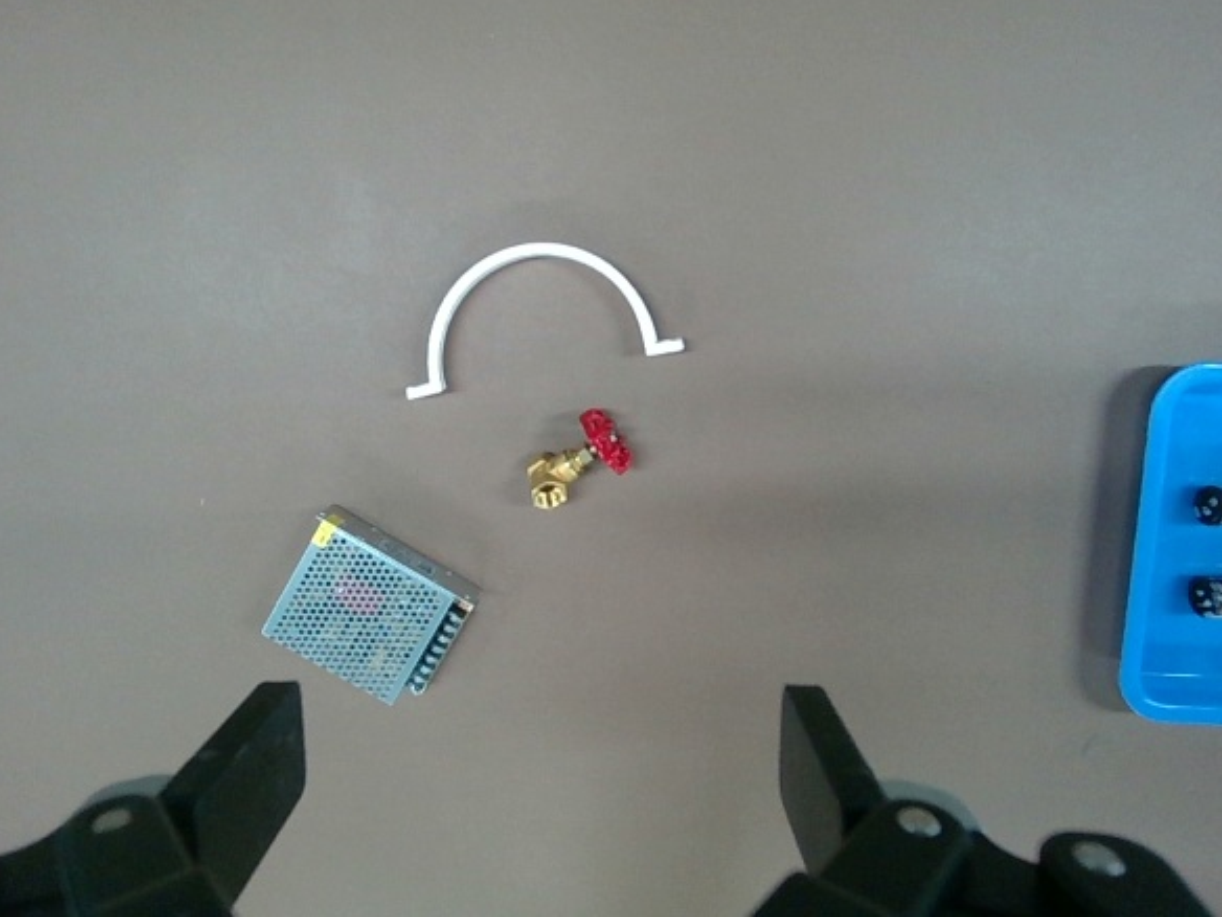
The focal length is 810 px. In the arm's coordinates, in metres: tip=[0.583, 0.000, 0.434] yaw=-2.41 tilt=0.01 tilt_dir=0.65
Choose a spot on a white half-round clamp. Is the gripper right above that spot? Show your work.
White half-round clamp: at (509, 256)
Spot straight below the gripper: (587, 460)
Error right in the picture: about -0.052 m
Error up in the picture: about 0.145 m
Picture right, in the arm's axes = (cos(yaw), sin(yaw)) = (cos(-2.41), sin(-2.41)) = (-0.744, -0.668)
Picture up, in the arm's axes = (-sin(yaw), cos(yaw)) = (0.668, -0.744)
Move = error right * picture right + error up * picture up = -0.052 * (-0.744, -0.668) + 0.145 * (0.668, -0.744) = (0.136, -0.073) m
New position = tip + move = (0.583, 0.000) + (0.136, -0.073) = (0.719, -0.073) m
Length of the move = sqrt(0.136^2 + (-0.073)^2) = 0.154 m
Lined up (within 0.02 m)? 0.154 >= 0.02, so no
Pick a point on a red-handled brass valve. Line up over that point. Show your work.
Red-handled brass valve: at (551, 472)
Spot straight below the gripper: (587, 460)
Error right in the picture: about -0.025 m
Error up in the picture: about -0.008 m
Picture right, in the arm's axes = (cos(yaw), sin(yaw)) = (cos(-2.41), sin(-2.41)) = (-0.744, -0.668)
Picture up, in the arm's axes = (-sin(yaw), cos(yaw)) = (0.668, -0.744)
Move = error right * picture right + error up * picture up = -0.025 * (-0.744, -0.668) + (-0.008) * (0.668, -0.744) = (0.013, 0.023) m
New position = tip + move = (0.583, 0.000) + (0.013, 0.023) = (0.596, 0.023) m
Length of the move = sqrt(0.013^2 + 0.023^2) = 0.026 m
Already lined up (within 0.02 m)? 0.026 >= 0.02, so no
